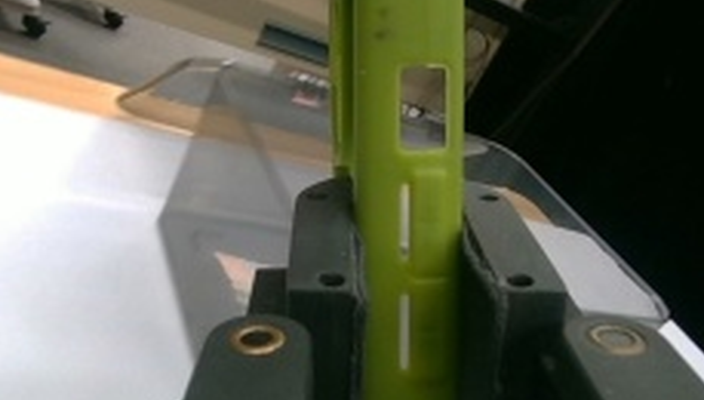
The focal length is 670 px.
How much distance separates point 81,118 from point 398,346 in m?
0.38

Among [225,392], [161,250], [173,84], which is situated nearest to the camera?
[225,392]

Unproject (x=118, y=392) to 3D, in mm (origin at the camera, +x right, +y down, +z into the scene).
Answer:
(-96, 79, 269)

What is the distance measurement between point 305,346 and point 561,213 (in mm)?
376

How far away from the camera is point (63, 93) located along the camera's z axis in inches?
18.69

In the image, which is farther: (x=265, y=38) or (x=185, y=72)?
(x=265, y=38)

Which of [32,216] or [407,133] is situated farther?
[32,216]

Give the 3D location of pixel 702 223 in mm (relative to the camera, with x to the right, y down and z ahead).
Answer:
(732, 48, 1414)

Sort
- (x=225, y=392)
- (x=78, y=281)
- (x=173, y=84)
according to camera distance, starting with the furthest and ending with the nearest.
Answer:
1. (x=173, y=84)
2. (x=78, y=281)
3. (x=225, y=392)

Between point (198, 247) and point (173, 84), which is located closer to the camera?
point (198, 247)

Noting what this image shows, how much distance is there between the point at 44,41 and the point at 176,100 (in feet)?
5.42

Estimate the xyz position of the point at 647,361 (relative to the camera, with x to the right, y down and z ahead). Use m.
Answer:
(0.030, 0.017, 0.070)

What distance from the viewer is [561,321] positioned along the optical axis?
7.8 centimetres

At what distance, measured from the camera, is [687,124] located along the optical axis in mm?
1477

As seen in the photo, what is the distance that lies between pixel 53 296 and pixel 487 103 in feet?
4.64

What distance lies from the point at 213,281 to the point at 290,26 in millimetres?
1373

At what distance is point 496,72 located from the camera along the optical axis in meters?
1.56

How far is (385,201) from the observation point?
92mm

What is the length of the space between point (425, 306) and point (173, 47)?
2285 mm

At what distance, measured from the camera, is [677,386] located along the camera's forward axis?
6.6cm

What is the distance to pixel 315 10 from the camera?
5.197 ft

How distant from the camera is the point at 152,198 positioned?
391mm

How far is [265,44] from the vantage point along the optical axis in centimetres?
160.9
